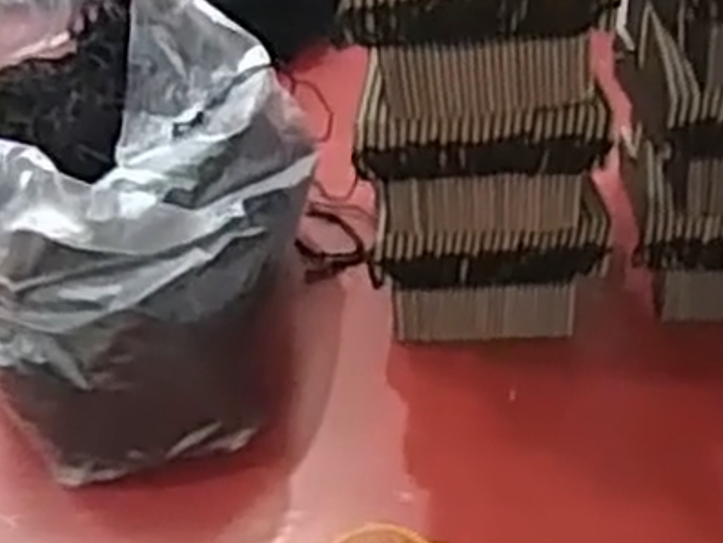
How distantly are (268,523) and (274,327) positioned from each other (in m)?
0.128

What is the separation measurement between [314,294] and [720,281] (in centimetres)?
20.7

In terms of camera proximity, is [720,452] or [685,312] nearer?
[720,452]

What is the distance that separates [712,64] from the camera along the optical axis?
0.534 m

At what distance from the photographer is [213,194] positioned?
1.833ft

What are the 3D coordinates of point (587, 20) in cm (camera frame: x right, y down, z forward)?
(9.1, -10.1, 49.9)

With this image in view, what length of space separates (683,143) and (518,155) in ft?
0.261

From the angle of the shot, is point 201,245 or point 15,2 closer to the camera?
point 201,245

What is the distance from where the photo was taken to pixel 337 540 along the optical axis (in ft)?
1.775

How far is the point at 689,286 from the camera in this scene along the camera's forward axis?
2.040 feet

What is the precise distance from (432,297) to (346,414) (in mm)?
69

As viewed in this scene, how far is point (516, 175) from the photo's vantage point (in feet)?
1.854

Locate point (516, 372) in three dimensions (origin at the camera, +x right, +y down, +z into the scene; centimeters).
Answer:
(7.6, 4.9, 61.7)

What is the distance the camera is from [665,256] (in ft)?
2.006

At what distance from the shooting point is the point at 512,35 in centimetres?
50.8

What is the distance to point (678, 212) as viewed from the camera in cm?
59.4

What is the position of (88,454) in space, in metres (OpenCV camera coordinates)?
(-0.115, 0.077, 0.555)

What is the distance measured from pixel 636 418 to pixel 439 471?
9.7 centimetres

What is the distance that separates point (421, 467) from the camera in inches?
22.46

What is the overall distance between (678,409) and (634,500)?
6.2 cm
